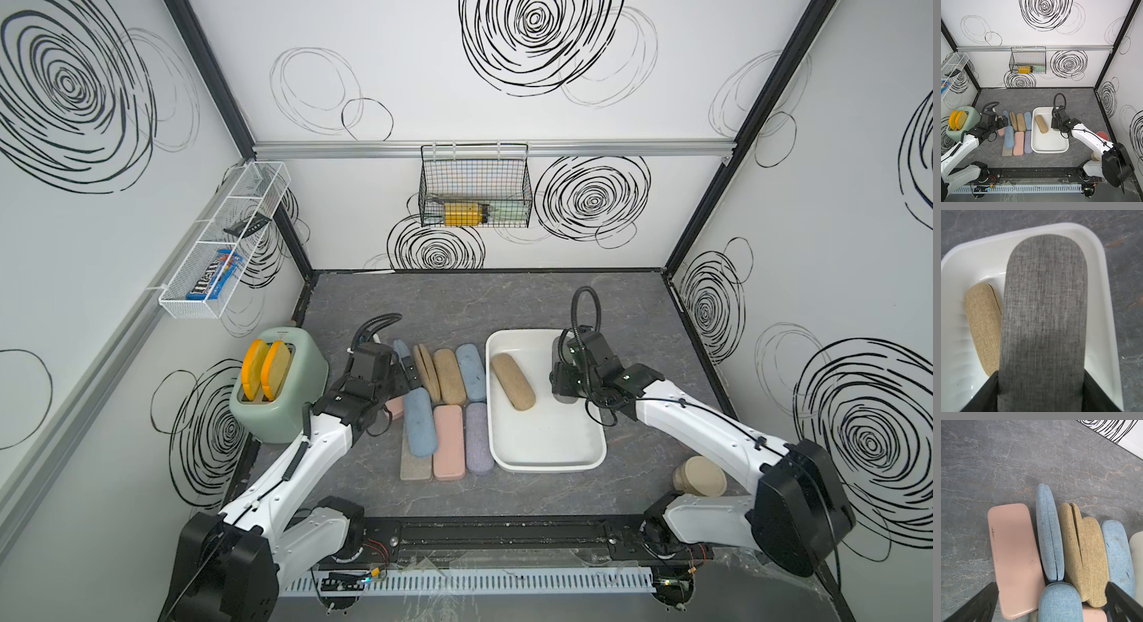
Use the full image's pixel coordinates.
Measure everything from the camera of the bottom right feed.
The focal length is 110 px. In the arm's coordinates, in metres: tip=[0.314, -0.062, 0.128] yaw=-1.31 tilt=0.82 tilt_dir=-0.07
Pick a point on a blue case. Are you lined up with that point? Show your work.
Blue case: pixel (1059, 602)
Where the gripper would land if it went straight down: (1032, 573)
Gap right in the picture ≈ 0.031 m
Gap up in the picture ≈ -0.030 m
Picture right, in the arm's axes = (cos(yaw), sin(yaw)) = (cos(-1.31), sin(-1.31)) = (0.258, -0.966)
Picture up, in the arm's axes = (-sin(yaw), cos(yaw)) = (0.966, 0.258)
Move = gap right · picture right + gap up · picture up = 0.031 · (0.258, -0.966) + (-0.030) · (0.966, 0.258) = (-0.021, -0.038) m
Goal = tip + move = (0.314, -0.062) + (-0.021, -0.038) = (0.293, -0.100) m
Length of the move = √((-0.021)² + (-0.038)²) = 0.043 m
Lined up (within 0.02 m)? 0.043 ≥ 0.02, so no
